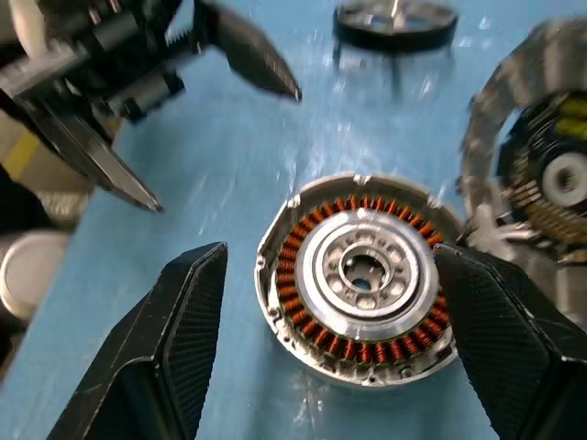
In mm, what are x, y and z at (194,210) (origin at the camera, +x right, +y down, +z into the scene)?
(-57, -7, 221)

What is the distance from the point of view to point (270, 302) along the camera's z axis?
15.6cm

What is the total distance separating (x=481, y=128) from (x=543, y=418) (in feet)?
0.36

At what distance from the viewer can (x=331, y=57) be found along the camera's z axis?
0.28 metres

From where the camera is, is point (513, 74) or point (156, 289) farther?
point (513, 74)

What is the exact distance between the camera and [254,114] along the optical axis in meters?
0.26

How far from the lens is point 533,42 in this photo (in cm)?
11.2

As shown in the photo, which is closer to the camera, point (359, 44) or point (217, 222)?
point (217, 222)

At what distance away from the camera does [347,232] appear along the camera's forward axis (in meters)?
0.17

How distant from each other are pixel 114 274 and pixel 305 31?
237 mm

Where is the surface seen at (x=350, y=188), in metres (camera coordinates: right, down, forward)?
(0.030, -0.017, 0.180)

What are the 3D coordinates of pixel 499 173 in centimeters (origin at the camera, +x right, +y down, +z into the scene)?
(8.2, -1.9, 14.0)

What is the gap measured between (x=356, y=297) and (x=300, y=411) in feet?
0.20

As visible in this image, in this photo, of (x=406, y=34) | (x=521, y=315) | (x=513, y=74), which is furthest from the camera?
(x=406, y=34)

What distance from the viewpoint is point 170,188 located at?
232 millimetres

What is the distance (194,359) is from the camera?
0.243 ft

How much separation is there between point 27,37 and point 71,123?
0.142 ft

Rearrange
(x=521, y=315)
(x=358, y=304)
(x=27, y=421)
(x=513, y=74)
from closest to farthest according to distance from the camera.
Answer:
(x=521, y=315)
(x=513, y=74)
(x=358, y=304)
(x=27, y=421)

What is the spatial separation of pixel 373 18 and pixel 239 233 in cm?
17.1

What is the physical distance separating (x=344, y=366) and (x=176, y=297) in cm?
9.3

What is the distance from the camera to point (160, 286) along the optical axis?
0.246ft

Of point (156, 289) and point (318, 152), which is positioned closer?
point (156, 289)

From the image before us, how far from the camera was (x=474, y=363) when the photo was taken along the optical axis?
83 mm
